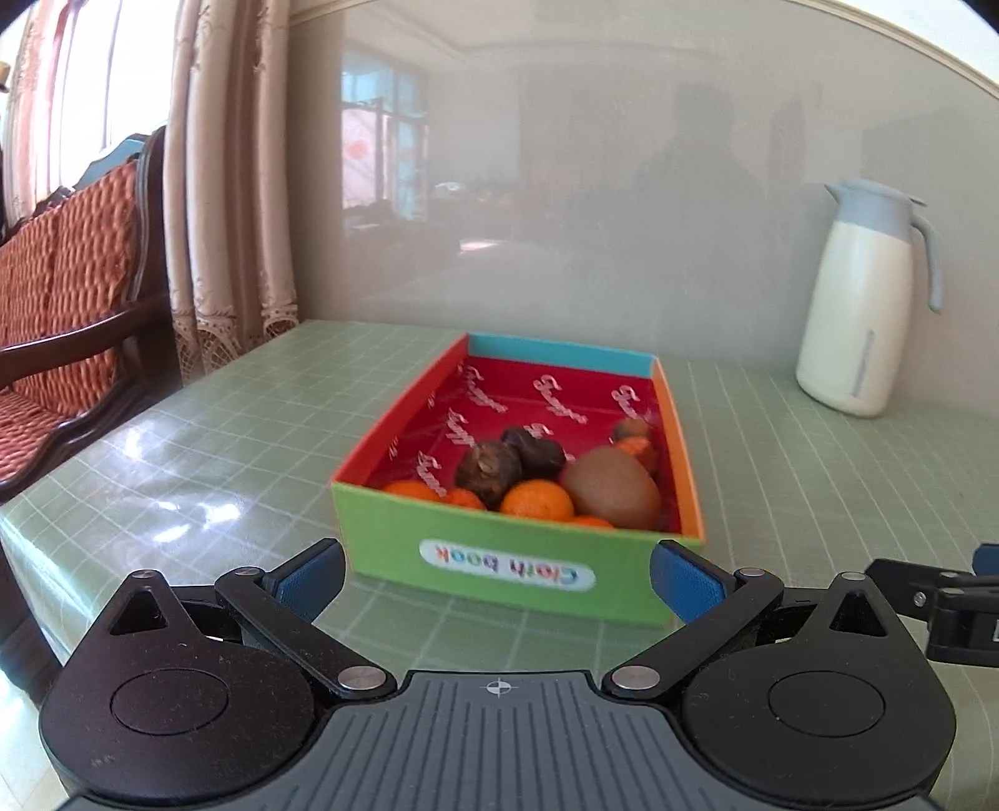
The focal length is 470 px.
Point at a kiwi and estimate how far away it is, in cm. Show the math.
Position in the image: (609, 485)
Endpoints: (565, 470), (660, 502)
Size in the image = √((660 − 565)² + (502 − 470)²) = 100 px
Real size ≈ 5.6 cm
Distance from the camera = focal length × real size / size in the image = 470 × 5.6 / 100 = 26.3 cm
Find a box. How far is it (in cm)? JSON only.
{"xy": [567, 392], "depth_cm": 40.6}
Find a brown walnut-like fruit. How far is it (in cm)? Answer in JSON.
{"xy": [491, 468], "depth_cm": 26.3}
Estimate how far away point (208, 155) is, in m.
0.482
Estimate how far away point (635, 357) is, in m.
0.379
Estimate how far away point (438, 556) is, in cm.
20.5
